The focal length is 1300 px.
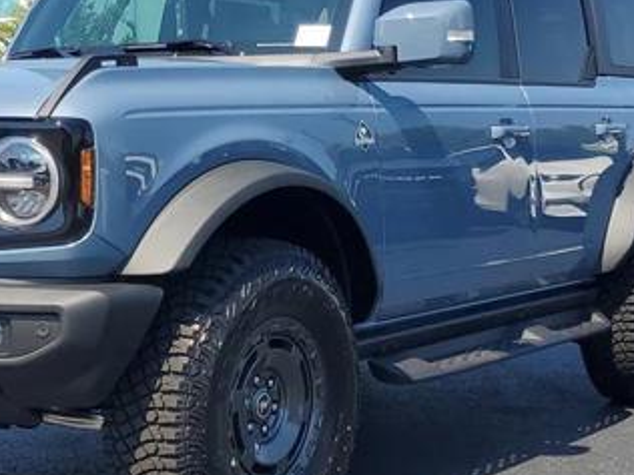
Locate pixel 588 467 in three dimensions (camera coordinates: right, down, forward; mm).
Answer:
(1041, 887, 5127)

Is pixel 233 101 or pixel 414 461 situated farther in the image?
pixel 414 461

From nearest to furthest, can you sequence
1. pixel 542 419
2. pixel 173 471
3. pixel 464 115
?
pixel 173 471, pixel 464 115, pixel 542 419

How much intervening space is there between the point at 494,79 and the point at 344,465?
6.08 ft

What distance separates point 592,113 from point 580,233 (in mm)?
545

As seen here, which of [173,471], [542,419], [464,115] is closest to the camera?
[173,471]

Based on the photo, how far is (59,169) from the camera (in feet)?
10.6

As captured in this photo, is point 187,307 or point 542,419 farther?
point 542,419

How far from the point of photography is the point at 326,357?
158 inches

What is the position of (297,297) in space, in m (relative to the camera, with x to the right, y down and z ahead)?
(-0.06, 0.18, 3.84)

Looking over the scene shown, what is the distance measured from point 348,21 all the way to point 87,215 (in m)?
1.55

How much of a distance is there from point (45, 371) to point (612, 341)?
3357 mm

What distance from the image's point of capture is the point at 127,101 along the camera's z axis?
341 centimetres

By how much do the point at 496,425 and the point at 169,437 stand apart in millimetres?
2665

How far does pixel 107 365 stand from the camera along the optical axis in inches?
131

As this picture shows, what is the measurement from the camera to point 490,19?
17.5 feet

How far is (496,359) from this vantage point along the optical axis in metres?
4.85

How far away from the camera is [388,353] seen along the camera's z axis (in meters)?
4.59

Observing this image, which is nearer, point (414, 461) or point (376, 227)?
point (376, 227)

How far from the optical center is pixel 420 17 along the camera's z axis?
424 cm

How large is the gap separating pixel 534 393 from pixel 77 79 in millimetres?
3813

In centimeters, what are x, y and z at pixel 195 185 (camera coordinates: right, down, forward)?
(-33, -14, 356)

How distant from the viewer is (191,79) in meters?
3.68
